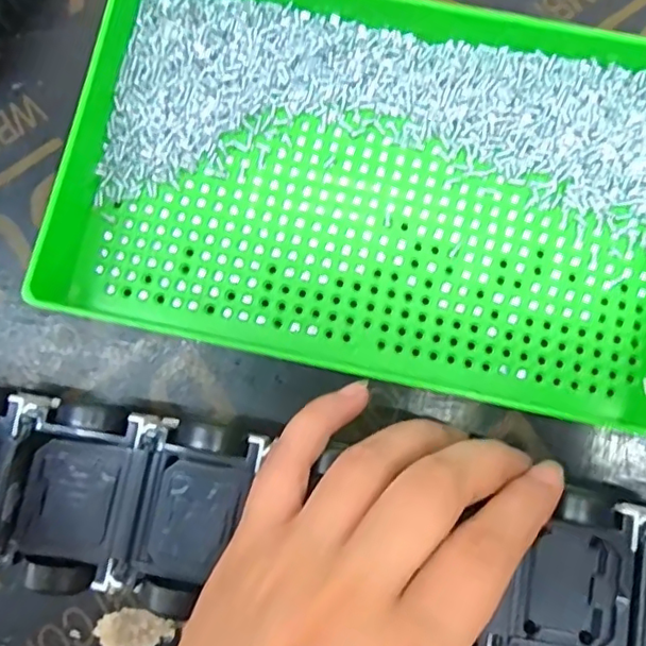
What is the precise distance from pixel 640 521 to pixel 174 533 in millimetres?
155

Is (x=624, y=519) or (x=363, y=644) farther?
(x=624, y=519)

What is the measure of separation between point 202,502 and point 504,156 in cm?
17.6

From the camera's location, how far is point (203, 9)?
0.248 meters

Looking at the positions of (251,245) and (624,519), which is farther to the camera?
(251,245)

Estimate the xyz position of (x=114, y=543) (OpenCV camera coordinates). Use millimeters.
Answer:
(-69, 73, 212)

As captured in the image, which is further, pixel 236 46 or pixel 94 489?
pixel 236 46

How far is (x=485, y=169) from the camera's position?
0.817ft

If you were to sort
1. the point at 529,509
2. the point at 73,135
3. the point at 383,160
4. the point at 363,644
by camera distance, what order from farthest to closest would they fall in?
the point at 383,160, the point at 73,135, the point at 529,509, the point at 363,644

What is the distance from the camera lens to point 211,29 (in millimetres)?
249

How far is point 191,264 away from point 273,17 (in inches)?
4.28

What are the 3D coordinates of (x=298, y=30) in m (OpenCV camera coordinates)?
(-0.010, -0.123, 0.249)

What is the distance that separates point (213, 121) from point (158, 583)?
0.175 metres

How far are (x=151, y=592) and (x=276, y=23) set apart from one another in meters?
0.220

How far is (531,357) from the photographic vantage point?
244 millimetres

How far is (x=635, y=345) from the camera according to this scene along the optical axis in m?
0.245

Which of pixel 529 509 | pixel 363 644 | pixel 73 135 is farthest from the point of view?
pixel 73 135

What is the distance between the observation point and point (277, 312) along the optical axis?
0.817 feet

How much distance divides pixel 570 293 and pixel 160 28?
20.1 centimetres

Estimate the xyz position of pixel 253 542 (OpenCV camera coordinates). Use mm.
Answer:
(-21, 65, 190)

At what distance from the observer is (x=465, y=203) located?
0.819 feet

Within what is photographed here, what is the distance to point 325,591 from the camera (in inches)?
6.74

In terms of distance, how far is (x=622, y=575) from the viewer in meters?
0.210
